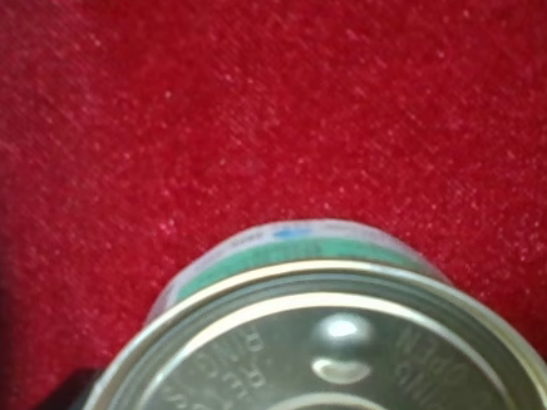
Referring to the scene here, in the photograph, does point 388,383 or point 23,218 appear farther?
point 23,218

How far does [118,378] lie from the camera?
95mm

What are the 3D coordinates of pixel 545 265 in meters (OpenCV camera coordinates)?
(0.047, 0.010, 0.132)

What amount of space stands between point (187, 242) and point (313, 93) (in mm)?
33

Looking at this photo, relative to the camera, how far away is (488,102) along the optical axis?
127 mm

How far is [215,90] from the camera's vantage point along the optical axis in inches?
4.91

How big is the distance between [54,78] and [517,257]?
83mm

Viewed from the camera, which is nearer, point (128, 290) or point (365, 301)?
point (365, 301)

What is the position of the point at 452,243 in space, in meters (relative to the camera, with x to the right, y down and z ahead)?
(0.031, 0.007, 0.131)

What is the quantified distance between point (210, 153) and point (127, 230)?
1.9cm

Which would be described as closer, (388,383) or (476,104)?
(388,383)

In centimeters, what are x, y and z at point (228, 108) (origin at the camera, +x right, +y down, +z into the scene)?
(-0.7, -1.6, 12.5)

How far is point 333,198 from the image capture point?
128 mm

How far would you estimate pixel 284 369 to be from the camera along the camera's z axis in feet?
0.31

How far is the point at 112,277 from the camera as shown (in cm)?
13.0

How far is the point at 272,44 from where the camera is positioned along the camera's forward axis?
0.406 feet

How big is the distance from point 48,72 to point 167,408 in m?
0.06

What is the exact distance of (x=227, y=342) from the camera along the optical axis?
0.09 meters

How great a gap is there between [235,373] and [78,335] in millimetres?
46

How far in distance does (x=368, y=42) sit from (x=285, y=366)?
57 millimetres

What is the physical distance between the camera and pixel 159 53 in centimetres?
12.3
